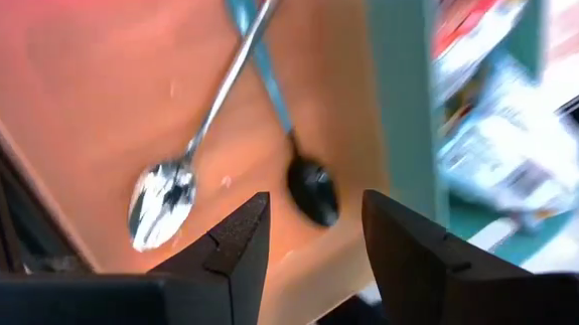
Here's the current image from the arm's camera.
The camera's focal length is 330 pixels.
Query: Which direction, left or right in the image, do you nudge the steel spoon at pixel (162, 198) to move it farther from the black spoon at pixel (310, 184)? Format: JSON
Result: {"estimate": "left"}
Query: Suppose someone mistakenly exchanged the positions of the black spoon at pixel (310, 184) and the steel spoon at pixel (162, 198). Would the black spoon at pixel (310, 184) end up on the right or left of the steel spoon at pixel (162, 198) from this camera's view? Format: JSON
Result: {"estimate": "left"}
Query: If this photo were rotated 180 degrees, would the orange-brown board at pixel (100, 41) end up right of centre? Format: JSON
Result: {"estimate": "yes"}
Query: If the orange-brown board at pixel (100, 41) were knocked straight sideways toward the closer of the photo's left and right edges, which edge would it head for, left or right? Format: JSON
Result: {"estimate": "left"}
